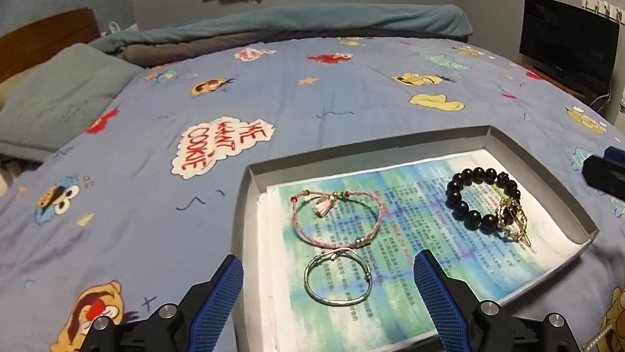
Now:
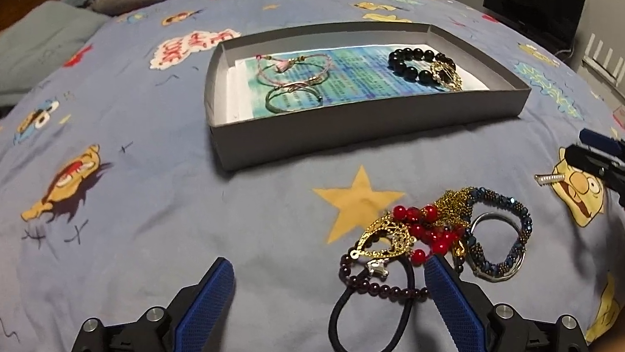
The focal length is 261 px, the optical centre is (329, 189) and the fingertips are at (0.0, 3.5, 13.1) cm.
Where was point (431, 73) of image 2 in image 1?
[496, 219]
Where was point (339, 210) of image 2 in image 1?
out of view
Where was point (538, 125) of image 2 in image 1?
[597, 265]
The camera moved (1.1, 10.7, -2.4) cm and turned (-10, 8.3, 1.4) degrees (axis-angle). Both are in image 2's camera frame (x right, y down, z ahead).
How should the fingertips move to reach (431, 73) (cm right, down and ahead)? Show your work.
Same point in image 1: (496, 219)
Lens distortion: too large to triangulate
Depth ≈ 24.1 cm
Right of the camera ≈ 10.7 cm
Down from the camera ≈ -12.1 cm
From the fingertips = (right, down, depth) - fingertips = (10.7, -12.1, 24.1) - (0.0, 3.5, 13.1) = (10.7, -15.6, 11.0) cm
If I closed now, would that point be between the fingertips? no
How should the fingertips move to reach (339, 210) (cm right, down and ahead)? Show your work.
Same point in image 1: out of view, so can't triangulate
Depth ≈ 14.5 cm
Right of the camera = (x - centre x) · depth / focal length = (339 - 329) · 14.5 / 261 = 0.6 cm
Down from the camera = (y - centre y) · depth / focal length = (210 - 189) · 14.5 / 261 = 1.2 cm
From the fingertips = (right, down, depth) - fingertips = (0.6, 1.2, 14.5) - (0.0, 3.5, 13.1) = (0.6, -2.3, 1.4) cm
If I closed now, would that point be between the fingertips? no
